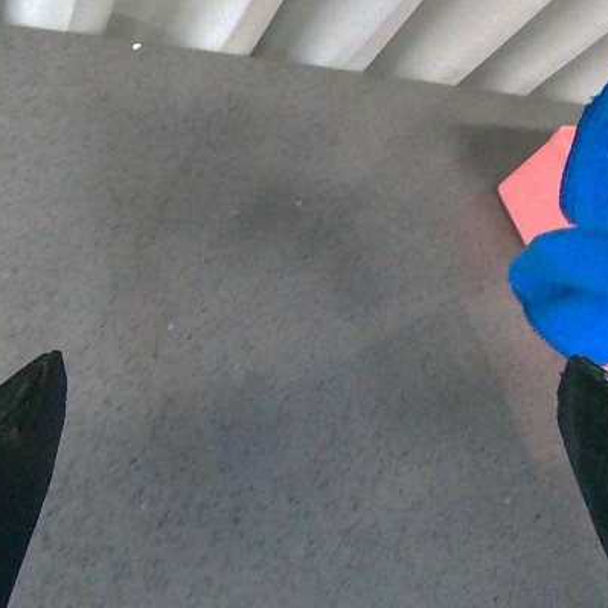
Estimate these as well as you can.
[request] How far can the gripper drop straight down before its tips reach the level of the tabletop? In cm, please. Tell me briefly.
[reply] The tips are 30.1 centimetres up.
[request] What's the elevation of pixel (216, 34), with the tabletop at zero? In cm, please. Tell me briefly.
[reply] It's 2.7 centimetres up.
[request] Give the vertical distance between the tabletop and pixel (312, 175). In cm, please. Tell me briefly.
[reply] It's 0.0 centimetres up.
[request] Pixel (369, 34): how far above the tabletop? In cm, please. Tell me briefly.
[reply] It's 7.1 centimetres up.
